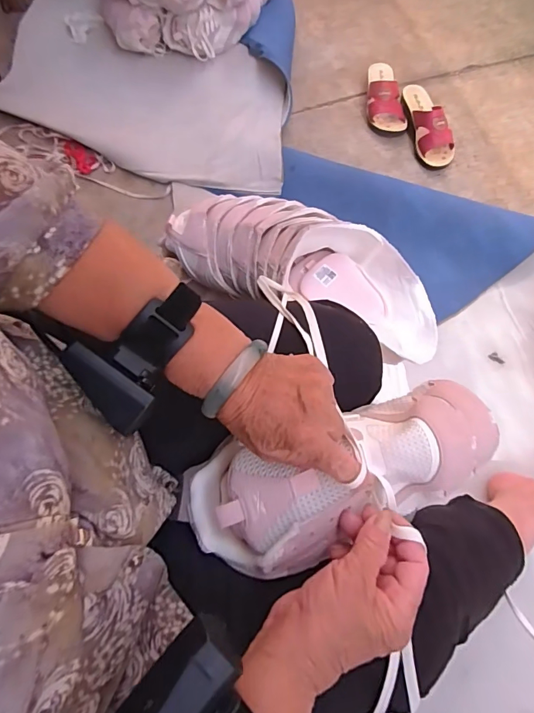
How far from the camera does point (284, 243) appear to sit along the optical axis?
52.3cm

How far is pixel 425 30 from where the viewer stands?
3.101 feet

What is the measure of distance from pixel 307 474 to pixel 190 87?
1.03 m

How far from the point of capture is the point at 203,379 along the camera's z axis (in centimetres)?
31.0

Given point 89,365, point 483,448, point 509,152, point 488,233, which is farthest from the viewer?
point 509,152

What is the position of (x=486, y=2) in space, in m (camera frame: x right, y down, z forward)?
(0.622, -1.010, 0.967)

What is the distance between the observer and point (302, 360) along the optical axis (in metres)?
0.34

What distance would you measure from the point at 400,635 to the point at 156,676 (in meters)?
0.14

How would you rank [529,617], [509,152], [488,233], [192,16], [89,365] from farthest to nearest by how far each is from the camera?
[192,16] → [509,152] → [488,233] → [529,617] → [89,365]

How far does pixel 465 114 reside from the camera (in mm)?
876

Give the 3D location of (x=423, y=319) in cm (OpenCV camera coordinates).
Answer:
(20.4, -5.2, 53.1)

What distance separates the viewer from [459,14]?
96.1cm

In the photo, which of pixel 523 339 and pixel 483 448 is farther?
pixel 523 339

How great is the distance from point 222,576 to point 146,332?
8.95 inches

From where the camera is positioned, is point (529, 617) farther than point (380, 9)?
No

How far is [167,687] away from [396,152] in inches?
36.87

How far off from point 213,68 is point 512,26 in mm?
824

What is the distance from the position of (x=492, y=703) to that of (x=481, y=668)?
3.7 centimetres

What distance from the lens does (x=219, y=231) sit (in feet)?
1.84

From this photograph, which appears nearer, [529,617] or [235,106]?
[529,617]

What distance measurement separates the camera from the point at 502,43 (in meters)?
0.91

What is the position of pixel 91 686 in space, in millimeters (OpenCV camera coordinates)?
(-97, 182, 307)

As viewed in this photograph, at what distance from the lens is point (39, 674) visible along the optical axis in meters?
0.22
